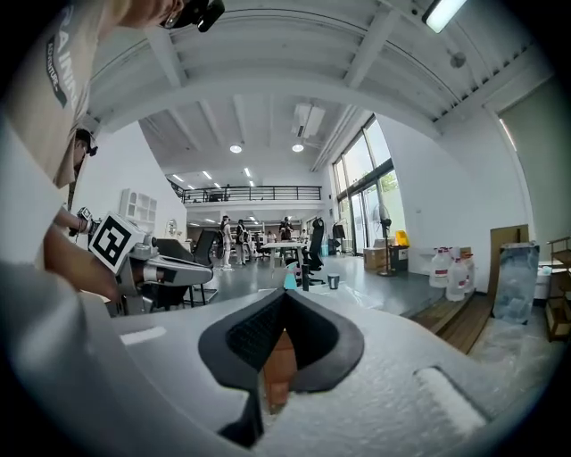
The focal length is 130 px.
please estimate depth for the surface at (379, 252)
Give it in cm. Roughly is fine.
About 272 centimetres.

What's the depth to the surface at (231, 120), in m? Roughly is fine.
About 4.77 metres.

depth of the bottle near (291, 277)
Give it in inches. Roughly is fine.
About 31 inches.

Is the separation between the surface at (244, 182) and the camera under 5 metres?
No.

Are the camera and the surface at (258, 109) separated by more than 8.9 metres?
No.

